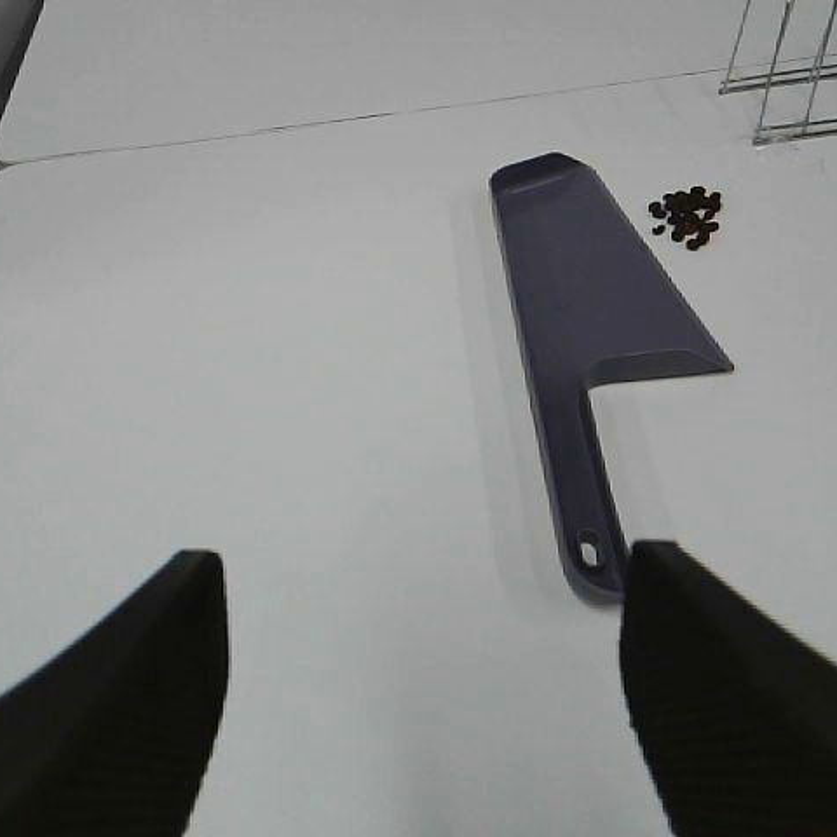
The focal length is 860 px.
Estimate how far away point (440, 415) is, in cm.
47.0
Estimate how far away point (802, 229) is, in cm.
55.3
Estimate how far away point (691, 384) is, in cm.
47.2
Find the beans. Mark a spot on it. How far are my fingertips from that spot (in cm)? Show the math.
Where the fingertips would meet: pixel (418, 606), depth ~ 12.1 cm
Beans: pixel (689, 213), depth ~ 57.2 cm
Ahead = object depth - fingertip depth = 57.2 - 12.1 = 45.1 cm
Right of the fingertips ~ 17.9 cm
Down from the fingertips ~ -14.2 cm
Straight-line distance = sqrt(ahead**2 + right**2 + down**2) = sqrt(45.1**2 + 17.9**2 + (-14.2)**2) = 50.6 cm
